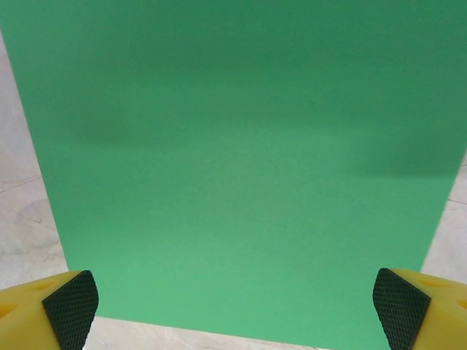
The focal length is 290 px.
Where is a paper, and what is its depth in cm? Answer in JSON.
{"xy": [241, 160], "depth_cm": 12.6}
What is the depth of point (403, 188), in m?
0.12
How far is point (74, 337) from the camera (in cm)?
8.2
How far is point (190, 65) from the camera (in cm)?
11.3
